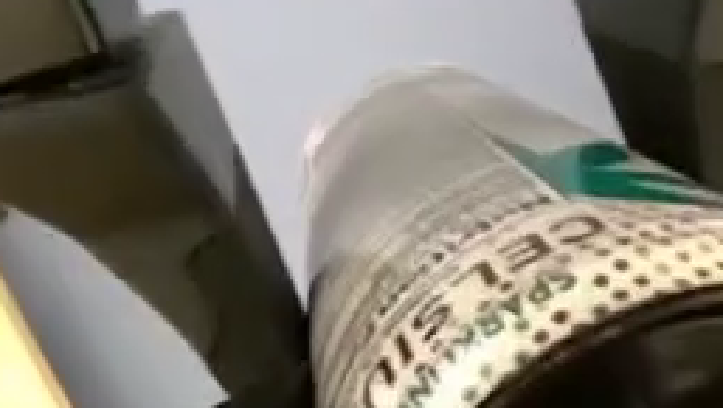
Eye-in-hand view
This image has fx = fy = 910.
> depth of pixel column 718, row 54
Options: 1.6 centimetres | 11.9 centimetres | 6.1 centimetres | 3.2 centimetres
11.9 centimetres
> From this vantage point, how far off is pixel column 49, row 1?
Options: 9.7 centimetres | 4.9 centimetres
9.7 centimetres
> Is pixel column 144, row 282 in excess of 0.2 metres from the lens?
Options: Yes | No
No
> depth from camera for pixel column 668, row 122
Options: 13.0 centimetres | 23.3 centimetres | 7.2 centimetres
13.0 centimetres
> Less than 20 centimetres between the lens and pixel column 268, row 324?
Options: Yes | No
Yes
